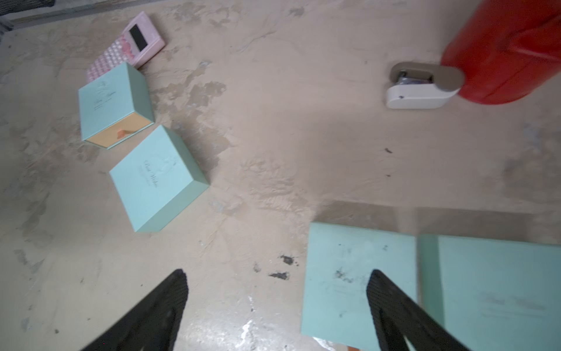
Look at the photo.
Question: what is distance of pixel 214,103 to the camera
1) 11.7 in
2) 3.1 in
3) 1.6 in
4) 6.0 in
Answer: 1

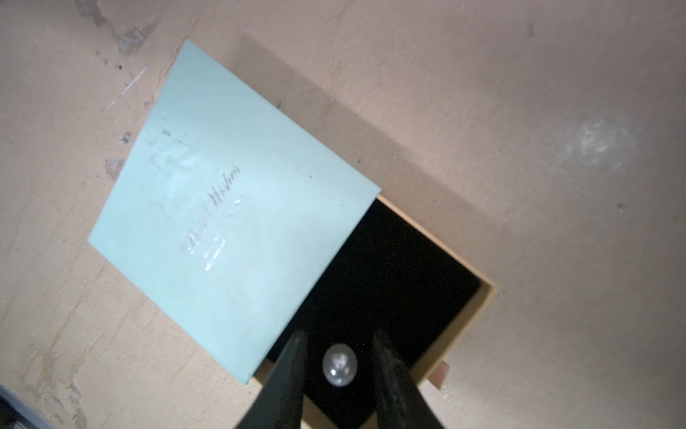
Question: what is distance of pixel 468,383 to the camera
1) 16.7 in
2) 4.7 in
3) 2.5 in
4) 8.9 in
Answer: 2

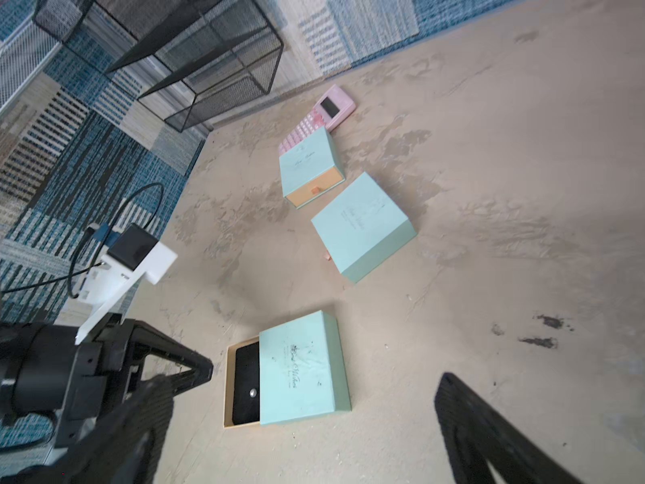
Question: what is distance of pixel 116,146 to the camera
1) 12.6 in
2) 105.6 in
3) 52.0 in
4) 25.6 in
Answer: 4

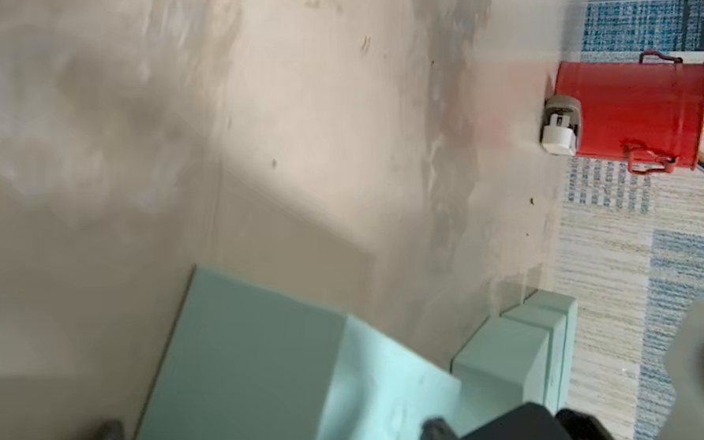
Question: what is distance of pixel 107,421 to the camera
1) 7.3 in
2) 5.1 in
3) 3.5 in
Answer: 3

